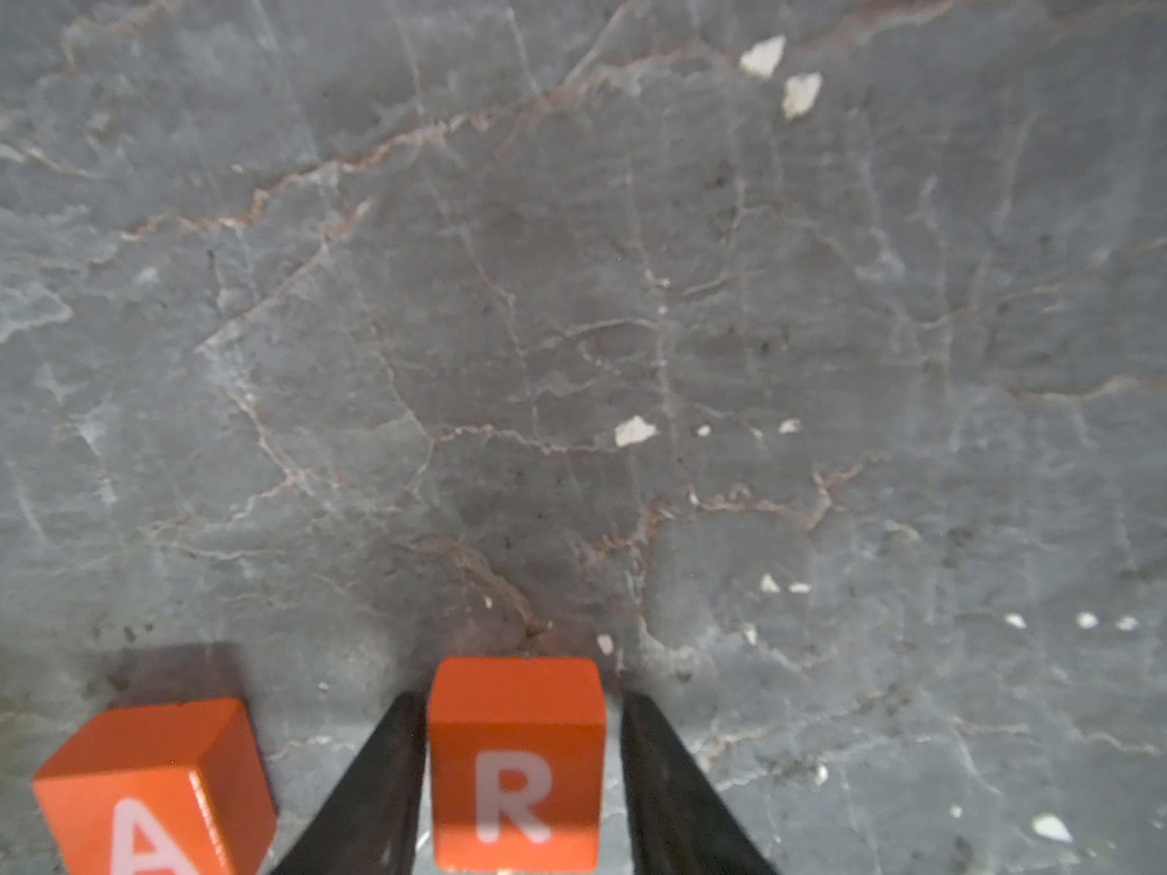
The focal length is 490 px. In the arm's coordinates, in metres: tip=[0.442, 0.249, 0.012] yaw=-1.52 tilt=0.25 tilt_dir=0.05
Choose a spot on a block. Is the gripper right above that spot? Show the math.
Block: at (518, 715)
Going straight down, the gripper lands at: (532, 716)
Error right in the picture: about -0.002 m
Error up in the picture: about 0.012 m
Picture right, in the arm's axes = (cos(yaw), sin(yaw)) = (cos(-1.52), sin(-1.52)) = (0.051, -0.999)
Picture up, in the arm's axes = (-sin(yaw), cos(yaw)) = (0.999, 0.051)
Move = error right * picture right + error up * picture up = -0.002 * (0.051, -0.999) + 0.012 * (0.999, 0.051) = (0.012, 0.003) m
New position = tip + move = (0.442, 0.249) + (0.012, 0.003) = (0.454, 0.252) m
Length of the move = sqrt(0.012^2 + 0.003^2) = 0.012 m
Lined up (within 0.02 m)? 0.012 < 0.02, so yes
